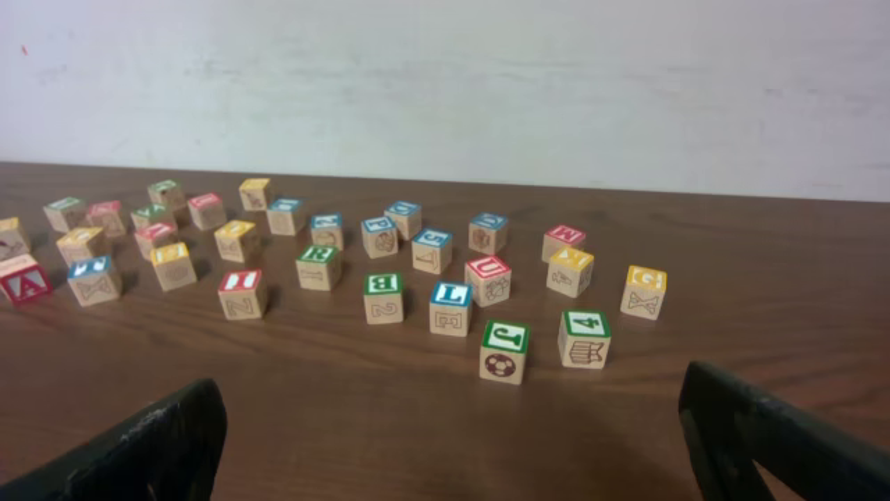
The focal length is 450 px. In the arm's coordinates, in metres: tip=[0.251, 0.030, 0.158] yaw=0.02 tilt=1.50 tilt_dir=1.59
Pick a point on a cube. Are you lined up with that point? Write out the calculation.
Cube: pixel (505, 338)
Going straight down, the gripper lands: below the image
Offset right in the image ≈ 0.043 m
Offset up in the image ≈ 0.178 m
Image right, in the arm's axes = (cos(yaw), sin(yaw)) = (cos(0.02), sin(0.02)) = (1.000, 0.020)
Image up, in the arm's axes = (-sin(yaw), cos(yaw)) = (-0.020, 1.000)
Move = offset right × image right + offset up × image up = 0.043 × (1.000, 0.020) + 0.178 × (-0.020, 1.000) = (0.039, 0.179) m
New position = tip + move = (0.251, 0.030) + (0.039, 0.179) = (0.290, 0.209) m
Distance to move = √(0.039² + 0.179²) = 0.183 m
Lined up (within 0.02 m)? 0.183 ≥ 0.02, so no
